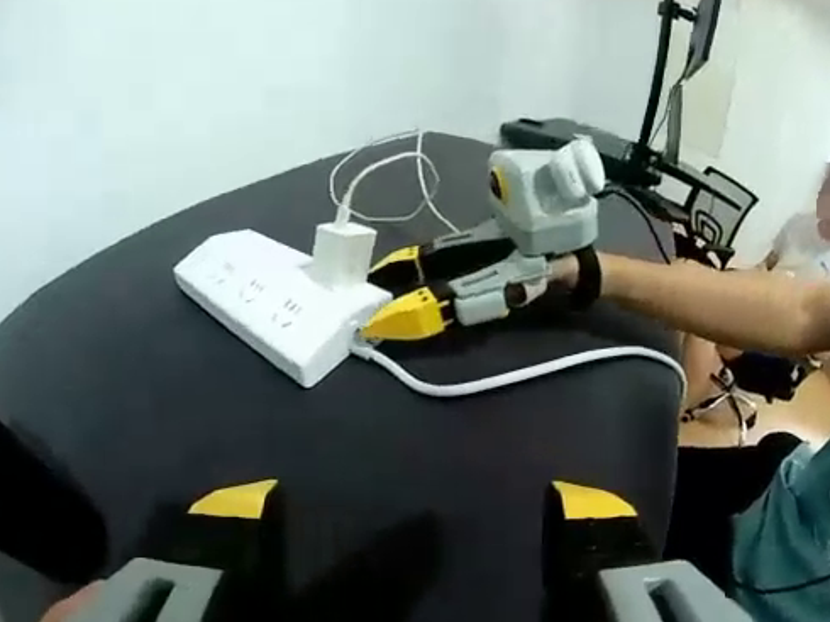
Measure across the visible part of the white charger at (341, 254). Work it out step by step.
Physical size ≈ 4.7 cm
Opposite edges: (313, 250), (372, 260)
Size in the image = √((372 - 313)² + (260 - 250)²) = 60 px
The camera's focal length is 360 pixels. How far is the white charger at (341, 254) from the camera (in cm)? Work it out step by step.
Distance from the camera = focal length × physical size / size in the image = 360 × 4.7 / 60 = 28.2 cm
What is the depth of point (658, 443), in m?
0.213
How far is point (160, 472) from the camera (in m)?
0.175
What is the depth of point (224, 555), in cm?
6.2
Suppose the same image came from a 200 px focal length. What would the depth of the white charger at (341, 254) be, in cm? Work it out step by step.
Distance from the camera = focal length × physical size / size in the image = 200 × 4.7 / 60 = 15.7 cm
